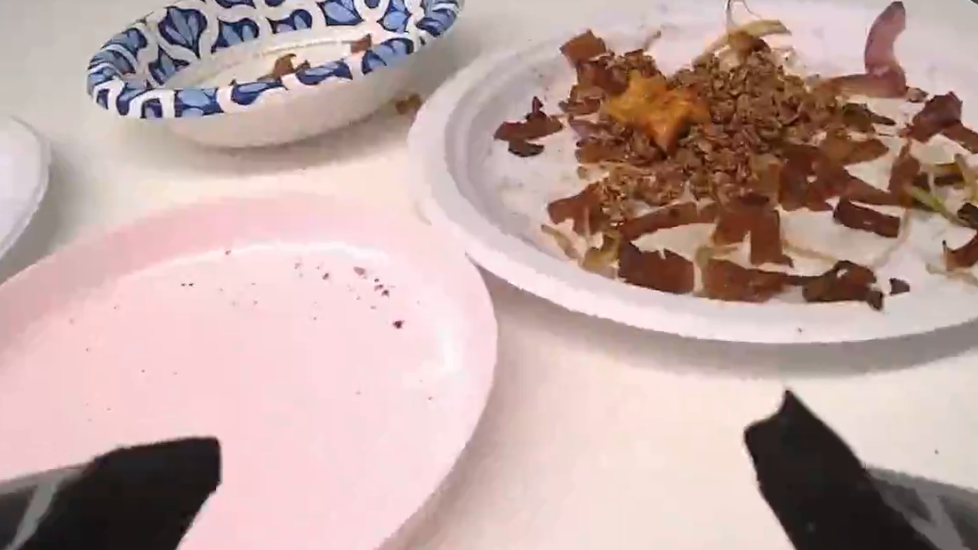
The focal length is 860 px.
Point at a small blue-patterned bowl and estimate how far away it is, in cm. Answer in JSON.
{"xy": [292, 17], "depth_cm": 48.3}
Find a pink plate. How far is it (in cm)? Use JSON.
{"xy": [316, 335], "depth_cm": 27.5}
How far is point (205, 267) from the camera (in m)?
0.31
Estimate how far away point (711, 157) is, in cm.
32.4
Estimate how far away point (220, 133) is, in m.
0.36
